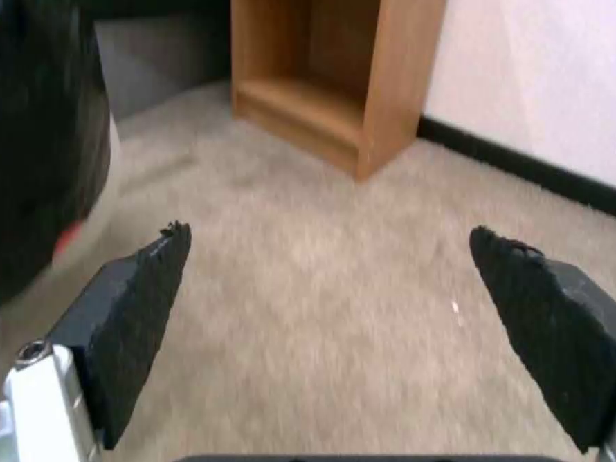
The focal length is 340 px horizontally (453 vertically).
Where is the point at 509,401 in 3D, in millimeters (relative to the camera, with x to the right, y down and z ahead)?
(238, 152, 402)

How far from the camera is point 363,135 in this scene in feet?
2.337

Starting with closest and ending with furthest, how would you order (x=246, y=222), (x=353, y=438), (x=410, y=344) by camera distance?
(x=353, y=438), (x=410, y=344), (x=246, y=222)

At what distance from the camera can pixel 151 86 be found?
88.9 centimetres

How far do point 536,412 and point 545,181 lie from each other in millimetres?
577

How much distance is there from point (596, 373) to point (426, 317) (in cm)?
42.9

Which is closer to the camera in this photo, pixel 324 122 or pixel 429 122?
pixel 324 122

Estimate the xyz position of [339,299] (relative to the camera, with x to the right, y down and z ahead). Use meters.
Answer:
(0.045, 0.074, 0.491)

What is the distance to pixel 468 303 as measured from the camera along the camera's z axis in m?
0.514

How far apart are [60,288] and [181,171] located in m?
0.302

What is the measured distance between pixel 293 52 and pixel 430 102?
1.355 ft

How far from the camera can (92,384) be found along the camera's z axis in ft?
0.234

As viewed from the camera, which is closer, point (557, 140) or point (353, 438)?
point (353, 438)

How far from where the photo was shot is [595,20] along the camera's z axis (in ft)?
2.276

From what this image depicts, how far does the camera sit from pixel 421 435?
0.361m

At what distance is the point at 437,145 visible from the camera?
94.6 centimetres

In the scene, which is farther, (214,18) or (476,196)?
(214,18)

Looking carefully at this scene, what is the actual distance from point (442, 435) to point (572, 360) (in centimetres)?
32.6

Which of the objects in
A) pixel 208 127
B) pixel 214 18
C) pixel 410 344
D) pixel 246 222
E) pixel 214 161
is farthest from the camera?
pixel 214 18

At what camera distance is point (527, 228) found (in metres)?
0.687

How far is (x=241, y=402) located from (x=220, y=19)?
100.3 centimetres

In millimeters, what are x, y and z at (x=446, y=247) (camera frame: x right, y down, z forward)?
(248, 23, 611)

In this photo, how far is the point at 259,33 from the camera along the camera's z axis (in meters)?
0.900
